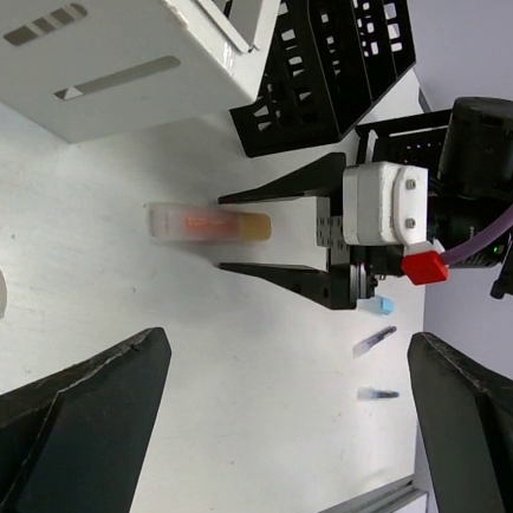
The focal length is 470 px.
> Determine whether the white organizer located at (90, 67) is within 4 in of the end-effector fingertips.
No
